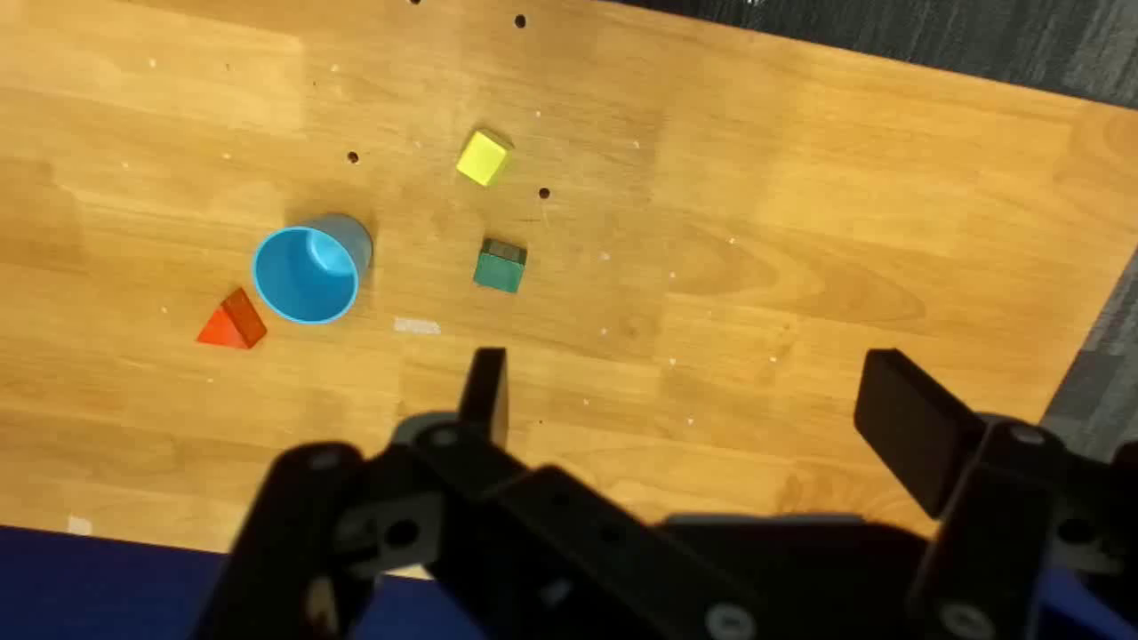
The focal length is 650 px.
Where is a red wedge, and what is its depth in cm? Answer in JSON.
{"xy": [232, 322], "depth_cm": 55.5}
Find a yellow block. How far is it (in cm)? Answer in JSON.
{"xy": [484, 159], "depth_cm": 50.5}
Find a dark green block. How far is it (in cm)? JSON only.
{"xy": [500, 266], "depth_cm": 52.2}
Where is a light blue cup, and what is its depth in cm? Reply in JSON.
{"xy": [308, 271], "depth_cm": 53.2}
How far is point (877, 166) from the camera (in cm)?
52.8
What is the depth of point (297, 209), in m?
0.552
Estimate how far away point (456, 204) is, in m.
0.546
